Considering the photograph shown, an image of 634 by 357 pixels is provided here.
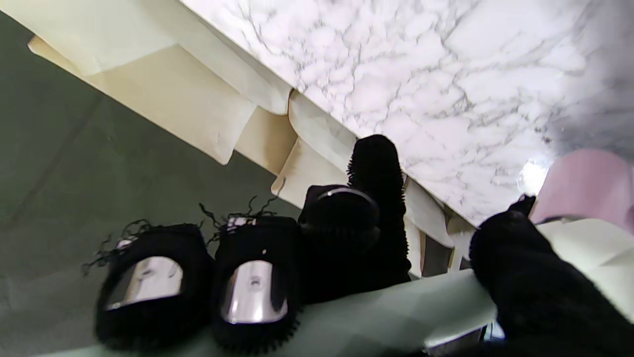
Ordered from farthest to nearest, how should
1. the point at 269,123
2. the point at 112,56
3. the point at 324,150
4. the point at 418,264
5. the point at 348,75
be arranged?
the point at 418,264
the point at 324,150
the point at 269,123
the point at 112,56
the point at 348,75

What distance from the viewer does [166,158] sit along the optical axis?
489 mm

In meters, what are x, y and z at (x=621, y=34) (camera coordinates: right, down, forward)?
(0.249, -0.118, 0.209)

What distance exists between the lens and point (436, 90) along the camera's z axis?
0.351 metres

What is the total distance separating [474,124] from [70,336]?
691 mm

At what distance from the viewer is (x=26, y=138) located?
0.374m

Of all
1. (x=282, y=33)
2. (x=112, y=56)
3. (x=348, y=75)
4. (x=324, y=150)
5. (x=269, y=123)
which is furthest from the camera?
(x=324, y=150)

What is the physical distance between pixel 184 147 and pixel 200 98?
98 mm

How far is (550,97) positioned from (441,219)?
0.745m

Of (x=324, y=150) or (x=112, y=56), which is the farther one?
(x=324, y=150)

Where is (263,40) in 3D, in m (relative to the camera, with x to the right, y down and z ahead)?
(-0.070, -0.209, 0.399)

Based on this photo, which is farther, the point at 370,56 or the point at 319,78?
the point at 319,78

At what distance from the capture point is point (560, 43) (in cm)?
23.5

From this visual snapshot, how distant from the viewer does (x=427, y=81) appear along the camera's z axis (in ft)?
1.127

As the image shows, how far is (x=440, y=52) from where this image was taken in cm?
29.7

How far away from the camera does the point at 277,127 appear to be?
0.623 meters

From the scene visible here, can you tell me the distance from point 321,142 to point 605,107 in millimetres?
488

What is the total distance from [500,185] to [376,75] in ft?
1.088

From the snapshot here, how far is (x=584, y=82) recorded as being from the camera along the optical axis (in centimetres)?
25.8

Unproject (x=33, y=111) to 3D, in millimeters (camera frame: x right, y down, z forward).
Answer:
(-391, -99, 375)

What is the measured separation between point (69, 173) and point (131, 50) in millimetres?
217

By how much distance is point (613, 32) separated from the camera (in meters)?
0.210

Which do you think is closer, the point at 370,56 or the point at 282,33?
the point at 370,56
